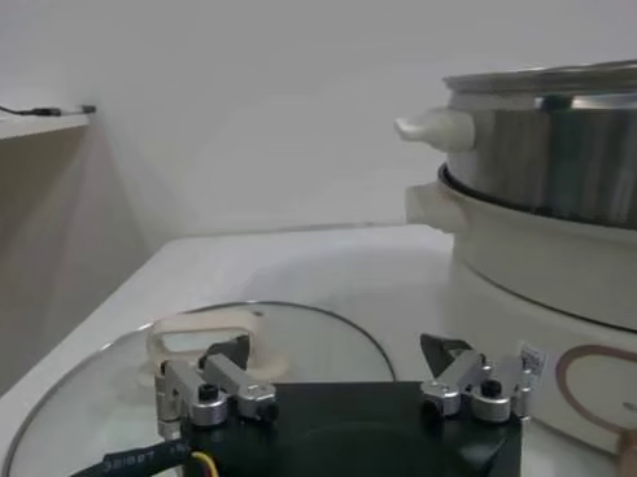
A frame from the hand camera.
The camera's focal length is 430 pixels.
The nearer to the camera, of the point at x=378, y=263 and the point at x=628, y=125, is the point at x=628, y=125.
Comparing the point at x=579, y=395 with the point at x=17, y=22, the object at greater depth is the point at x=17, y=22.
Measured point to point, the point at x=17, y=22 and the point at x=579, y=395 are 81.8 centimetres apart.
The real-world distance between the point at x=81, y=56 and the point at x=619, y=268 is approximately 72.1 centimetres.
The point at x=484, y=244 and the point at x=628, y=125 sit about 10.6 centimetres from each other.
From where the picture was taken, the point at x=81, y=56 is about 63.6 centimetres away.
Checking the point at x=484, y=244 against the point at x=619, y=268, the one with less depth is the point at x=619, y=268.
